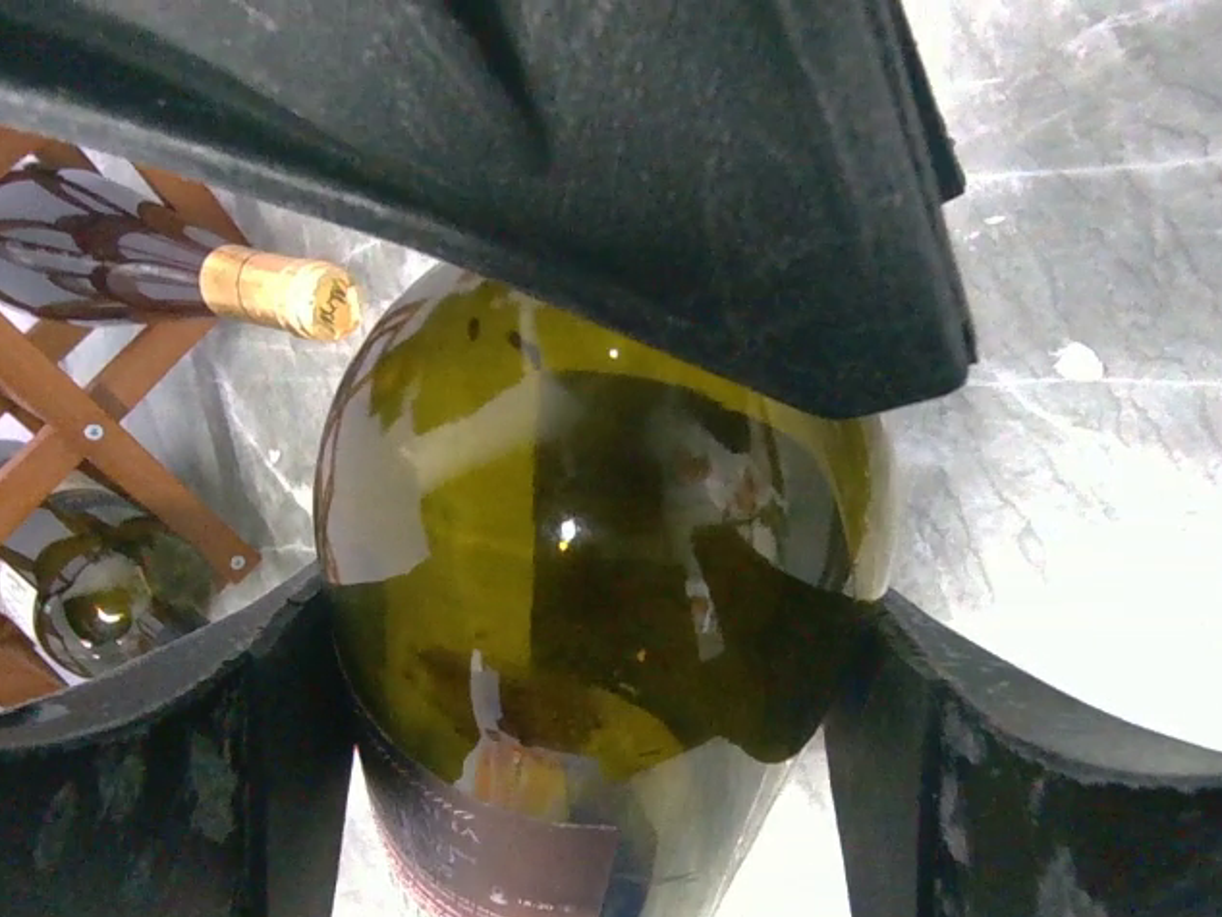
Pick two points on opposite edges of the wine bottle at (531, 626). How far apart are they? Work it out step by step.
True span: about 6.9 cm
Opposite edges: (319, 549), (816, 730)
Span in pixels = sqrt((816 - 319)^2 + (730 - 549)^2) = 529 px
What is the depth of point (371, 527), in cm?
9.7
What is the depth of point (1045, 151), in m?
0.21
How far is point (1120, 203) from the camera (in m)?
0.20
